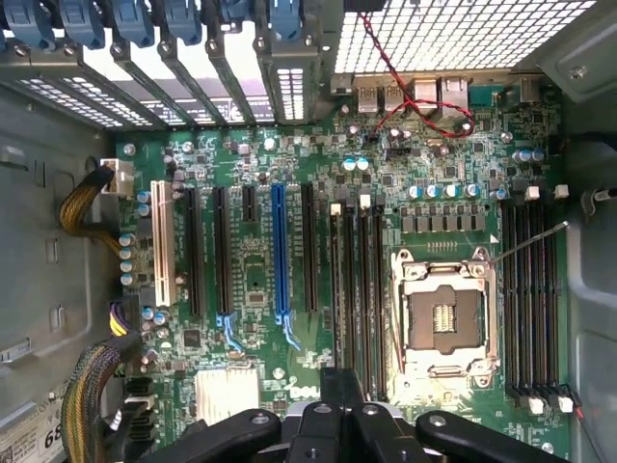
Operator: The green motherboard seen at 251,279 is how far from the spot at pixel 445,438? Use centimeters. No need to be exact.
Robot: ~20 cm
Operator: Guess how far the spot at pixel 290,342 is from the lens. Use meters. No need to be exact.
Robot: I'd estimate 0.26 m.
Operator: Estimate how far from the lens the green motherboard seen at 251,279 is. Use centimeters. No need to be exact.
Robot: About 27 cm.
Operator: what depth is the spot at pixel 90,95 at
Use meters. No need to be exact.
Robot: Maybe 0.20 m.
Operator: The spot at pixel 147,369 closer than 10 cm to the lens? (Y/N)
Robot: N
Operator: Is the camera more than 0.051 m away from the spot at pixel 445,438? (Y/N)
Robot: Y
